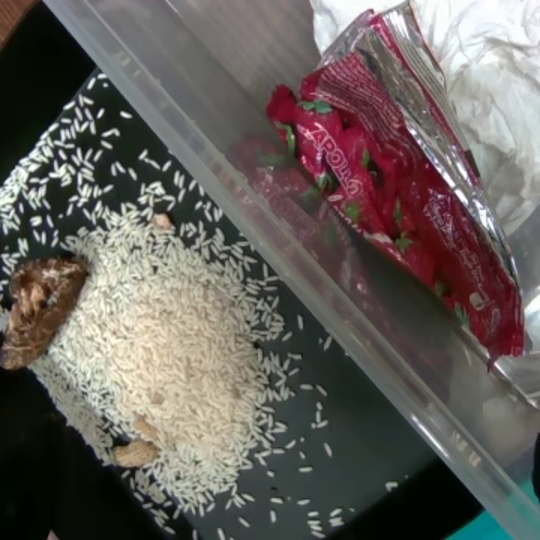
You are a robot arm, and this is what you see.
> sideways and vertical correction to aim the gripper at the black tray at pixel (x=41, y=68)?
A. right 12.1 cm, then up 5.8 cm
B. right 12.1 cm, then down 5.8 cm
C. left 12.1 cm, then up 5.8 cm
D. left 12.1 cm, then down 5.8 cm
C.
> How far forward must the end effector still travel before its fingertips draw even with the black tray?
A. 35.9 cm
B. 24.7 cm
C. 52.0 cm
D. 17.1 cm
D.
